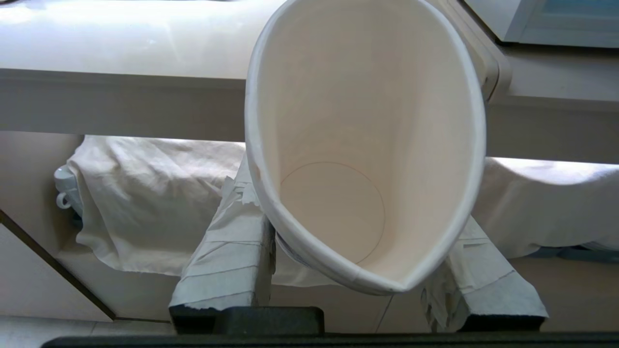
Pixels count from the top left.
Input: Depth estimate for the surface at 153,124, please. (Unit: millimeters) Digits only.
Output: 431
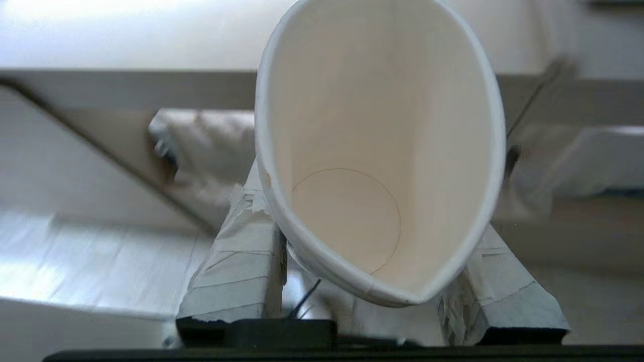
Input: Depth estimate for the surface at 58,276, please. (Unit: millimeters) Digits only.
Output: 1346
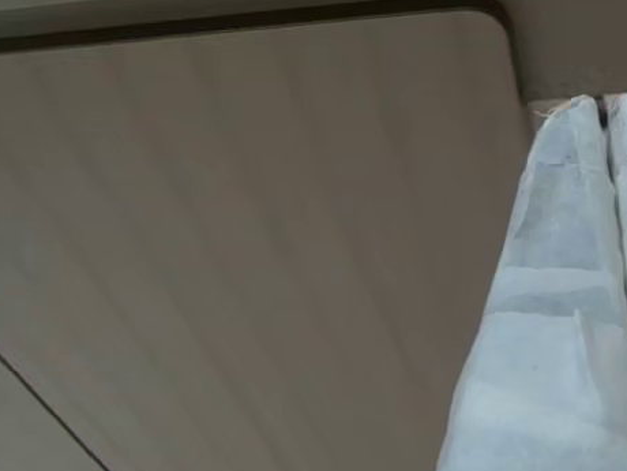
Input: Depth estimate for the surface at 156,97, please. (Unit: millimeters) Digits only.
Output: 483
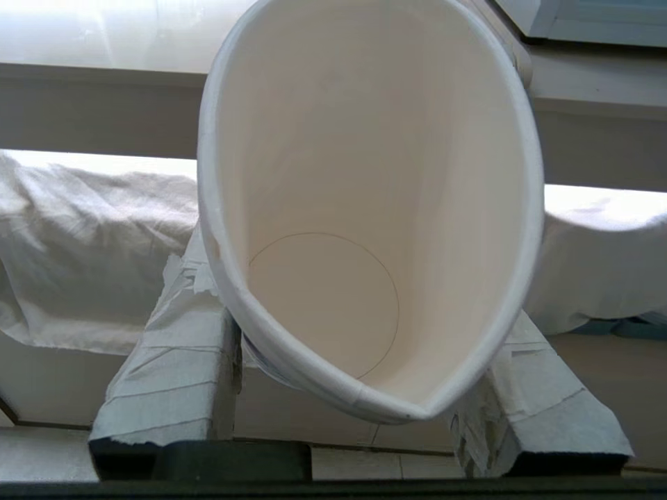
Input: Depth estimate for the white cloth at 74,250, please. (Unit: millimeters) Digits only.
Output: 739
